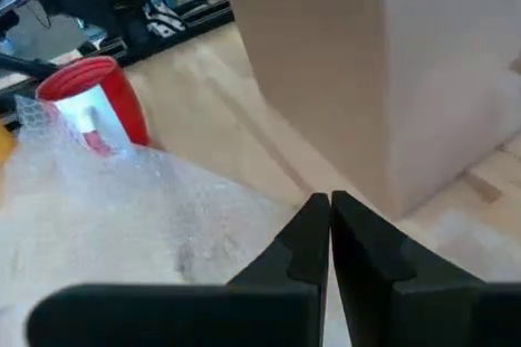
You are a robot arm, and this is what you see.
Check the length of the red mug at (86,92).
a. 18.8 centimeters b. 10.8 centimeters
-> b
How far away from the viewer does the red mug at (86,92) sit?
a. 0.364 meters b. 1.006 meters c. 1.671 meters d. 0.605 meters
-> a
